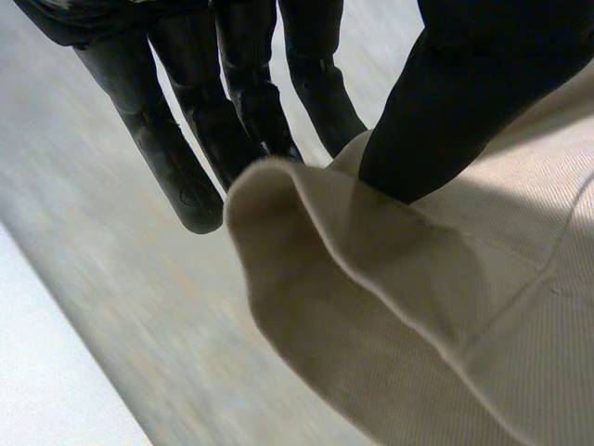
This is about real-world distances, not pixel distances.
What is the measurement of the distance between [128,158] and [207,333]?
409 mm

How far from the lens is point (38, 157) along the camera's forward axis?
2.569 feet

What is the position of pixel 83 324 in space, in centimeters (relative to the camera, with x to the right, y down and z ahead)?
(-43.1, 19.8, 72.4)

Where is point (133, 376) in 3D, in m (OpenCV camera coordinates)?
(-0.321, 0.293, 0.704)

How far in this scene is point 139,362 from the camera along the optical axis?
2.325 ft

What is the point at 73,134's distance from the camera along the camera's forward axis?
2.592ft

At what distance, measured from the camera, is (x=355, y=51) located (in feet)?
2.737

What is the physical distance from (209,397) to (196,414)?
0.039 metres

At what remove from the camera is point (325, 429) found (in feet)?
2.255

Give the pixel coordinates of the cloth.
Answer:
(391,296)

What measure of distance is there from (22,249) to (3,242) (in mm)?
38

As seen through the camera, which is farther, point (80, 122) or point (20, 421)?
point (80, 122)

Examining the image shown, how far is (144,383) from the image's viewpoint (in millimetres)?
701

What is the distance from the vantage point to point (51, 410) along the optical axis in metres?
0.648

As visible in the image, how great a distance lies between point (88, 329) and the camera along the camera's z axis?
2.368 ft

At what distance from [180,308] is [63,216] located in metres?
0.320
